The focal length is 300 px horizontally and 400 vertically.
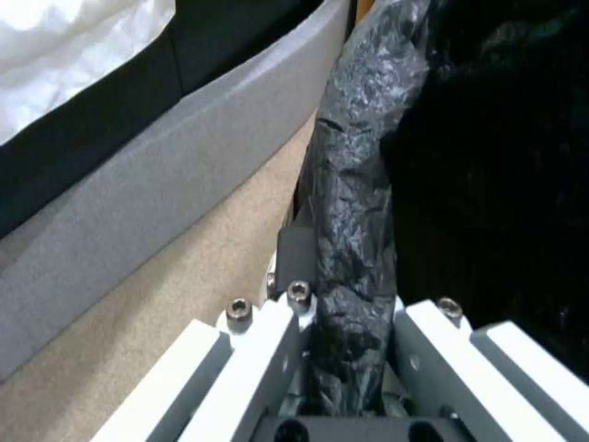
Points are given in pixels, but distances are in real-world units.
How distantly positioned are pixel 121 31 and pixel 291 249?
0.36 meters

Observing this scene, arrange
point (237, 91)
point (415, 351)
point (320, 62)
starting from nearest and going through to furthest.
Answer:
point (415, 351) < point (237, 91) < point (320, 62)

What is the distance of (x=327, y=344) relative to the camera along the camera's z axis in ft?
0.30

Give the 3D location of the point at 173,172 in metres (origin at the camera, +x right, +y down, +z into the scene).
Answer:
(-0.216, -0.063, 0.535)

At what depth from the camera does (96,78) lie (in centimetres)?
34.6

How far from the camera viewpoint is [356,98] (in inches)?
4.30

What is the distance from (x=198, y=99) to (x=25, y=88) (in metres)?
0.28

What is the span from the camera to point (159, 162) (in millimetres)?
504

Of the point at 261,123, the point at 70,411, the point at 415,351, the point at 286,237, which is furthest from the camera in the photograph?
the point at 261,123

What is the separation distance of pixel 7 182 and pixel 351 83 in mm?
404

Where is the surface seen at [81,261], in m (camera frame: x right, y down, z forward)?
(-0.325, 0.048, 0.451)

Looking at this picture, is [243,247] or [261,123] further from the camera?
[261,123]

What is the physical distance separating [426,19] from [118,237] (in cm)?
51.3

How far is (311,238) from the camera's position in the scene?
11.0 centimetres

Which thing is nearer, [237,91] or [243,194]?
[237,91]

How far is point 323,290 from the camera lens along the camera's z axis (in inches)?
3.71

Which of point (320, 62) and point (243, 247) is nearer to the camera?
point (243, 247)

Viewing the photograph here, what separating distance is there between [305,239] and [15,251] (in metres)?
0.44

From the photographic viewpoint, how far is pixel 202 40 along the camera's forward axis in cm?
52.7

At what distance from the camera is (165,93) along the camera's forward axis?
494 mm

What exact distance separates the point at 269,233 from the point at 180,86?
26.3 centimetres

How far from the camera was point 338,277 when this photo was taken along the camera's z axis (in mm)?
95

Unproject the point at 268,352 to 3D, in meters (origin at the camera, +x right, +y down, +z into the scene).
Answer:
(-0.007, 0.026, 0.078)
